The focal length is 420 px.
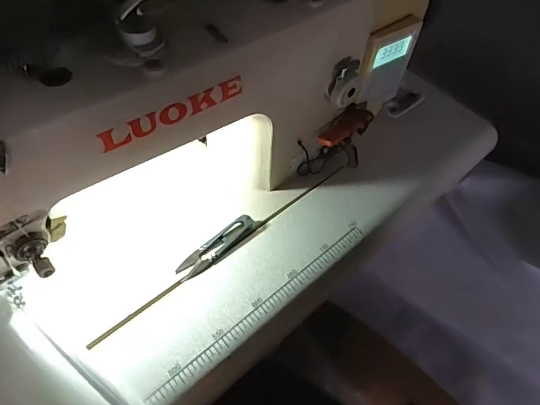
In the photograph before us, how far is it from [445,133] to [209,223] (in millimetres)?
423

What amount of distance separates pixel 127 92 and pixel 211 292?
0.216m

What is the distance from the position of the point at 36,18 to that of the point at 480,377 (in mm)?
1711

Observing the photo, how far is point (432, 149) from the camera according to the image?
707mm

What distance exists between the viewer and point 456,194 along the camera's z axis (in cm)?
73.5

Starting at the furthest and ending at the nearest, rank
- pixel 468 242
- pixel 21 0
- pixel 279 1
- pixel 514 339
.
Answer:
1. pixel 21 0
2. pixel 468 242
3. pixel 514 339
4. pixel 279 1

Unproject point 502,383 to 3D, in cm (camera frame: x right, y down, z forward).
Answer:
(36.6, 28.4, 65.6)

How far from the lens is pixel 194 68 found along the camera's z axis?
339mm

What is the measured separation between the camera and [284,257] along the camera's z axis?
476 mm

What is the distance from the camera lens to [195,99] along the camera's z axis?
0.343 meters

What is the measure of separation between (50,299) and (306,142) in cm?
32.3

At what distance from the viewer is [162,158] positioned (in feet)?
1.857

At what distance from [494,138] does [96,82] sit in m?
0.579

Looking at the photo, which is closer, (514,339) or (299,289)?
(299,289)

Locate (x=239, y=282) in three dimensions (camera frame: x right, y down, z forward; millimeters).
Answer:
(-32, 85, 457)

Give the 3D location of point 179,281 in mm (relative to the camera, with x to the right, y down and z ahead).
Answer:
(-96, 84, 454)

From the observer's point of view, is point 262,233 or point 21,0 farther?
point 21,0

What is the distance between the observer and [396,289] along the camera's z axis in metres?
0.713

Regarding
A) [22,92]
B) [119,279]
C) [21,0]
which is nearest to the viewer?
[22,92]

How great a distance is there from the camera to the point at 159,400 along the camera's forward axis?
380 mm

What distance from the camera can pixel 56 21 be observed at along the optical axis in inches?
61.46

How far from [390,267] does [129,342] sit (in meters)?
0.459

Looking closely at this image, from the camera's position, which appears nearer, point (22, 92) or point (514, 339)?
point (22, 92)
